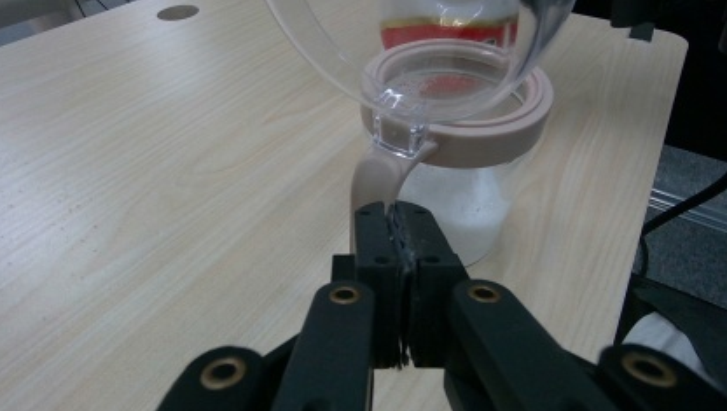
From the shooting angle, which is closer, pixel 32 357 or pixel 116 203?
pixel 32 357

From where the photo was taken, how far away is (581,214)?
0.776ft

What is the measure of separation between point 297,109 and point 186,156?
0.314 ft

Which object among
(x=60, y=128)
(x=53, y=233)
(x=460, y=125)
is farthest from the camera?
(x=60, y=128)

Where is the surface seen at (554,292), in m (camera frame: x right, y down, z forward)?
(0.100, 0.046, 0.199)

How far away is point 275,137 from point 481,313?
0.820 ft

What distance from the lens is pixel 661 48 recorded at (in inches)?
15.40

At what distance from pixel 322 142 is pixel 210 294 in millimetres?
137

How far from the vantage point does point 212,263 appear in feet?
0.696

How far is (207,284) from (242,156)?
0.345ft

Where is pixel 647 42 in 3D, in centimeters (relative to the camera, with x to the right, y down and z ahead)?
(29.9, -17.1, 39.9)

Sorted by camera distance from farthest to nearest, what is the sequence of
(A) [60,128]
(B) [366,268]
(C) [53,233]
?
1. (A) [60,128]
2. (C) [53,233]
3. (B) [366,268]

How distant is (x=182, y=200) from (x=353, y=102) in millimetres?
158

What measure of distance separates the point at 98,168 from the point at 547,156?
0.321m

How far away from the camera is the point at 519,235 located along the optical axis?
0.739 feet

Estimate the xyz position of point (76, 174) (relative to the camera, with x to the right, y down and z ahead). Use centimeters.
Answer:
(-20.1, -2.2, 26.1)

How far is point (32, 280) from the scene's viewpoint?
0.669ft

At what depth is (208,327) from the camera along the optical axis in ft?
0.612

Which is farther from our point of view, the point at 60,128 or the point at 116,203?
the point at 60,128

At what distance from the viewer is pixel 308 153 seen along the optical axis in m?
0.277

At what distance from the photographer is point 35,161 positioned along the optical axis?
271 mm

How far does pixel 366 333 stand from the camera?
62mm
